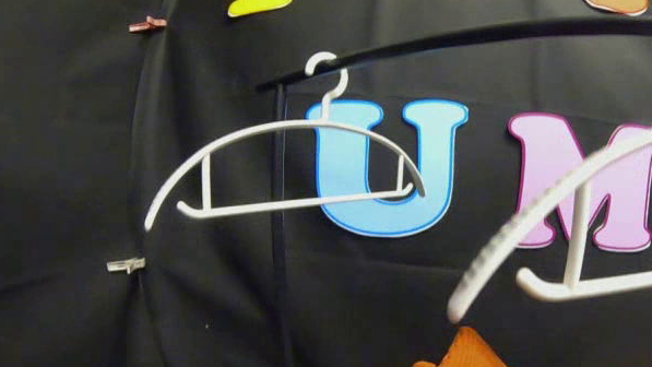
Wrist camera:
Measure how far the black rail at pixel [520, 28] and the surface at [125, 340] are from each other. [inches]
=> 42.7 inches
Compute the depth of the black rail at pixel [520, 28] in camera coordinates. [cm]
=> 21.3 centimeters
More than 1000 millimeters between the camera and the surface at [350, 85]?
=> No
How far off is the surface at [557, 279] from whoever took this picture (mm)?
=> 545 millimeters
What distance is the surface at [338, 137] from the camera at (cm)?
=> 72.7 centimeters
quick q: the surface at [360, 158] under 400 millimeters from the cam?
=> No
